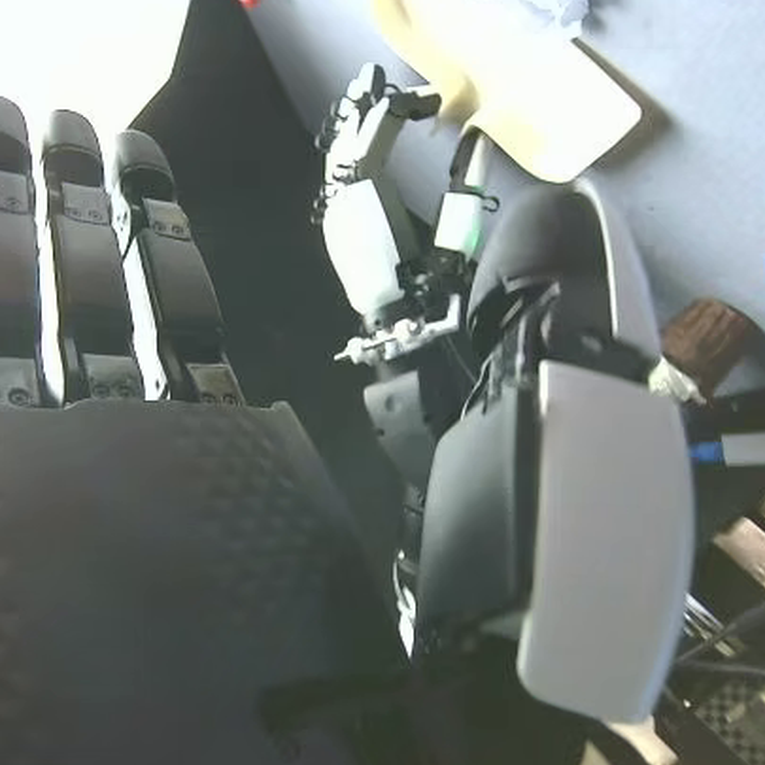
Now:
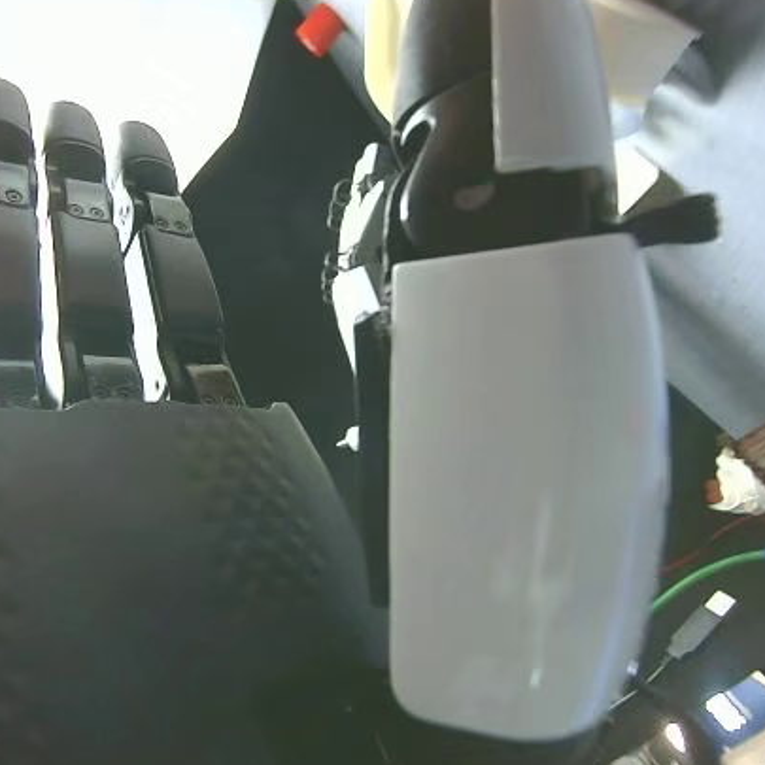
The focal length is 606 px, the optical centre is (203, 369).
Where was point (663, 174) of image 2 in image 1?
[605, 67]
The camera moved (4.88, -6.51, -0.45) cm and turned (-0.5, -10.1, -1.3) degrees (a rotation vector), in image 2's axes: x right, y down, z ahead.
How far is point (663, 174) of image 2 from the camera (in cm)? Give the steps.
Same point in image 1: (605, 67)
Lens distortion: too large to triangulate
Estimated depth ≈ 25.9 cm
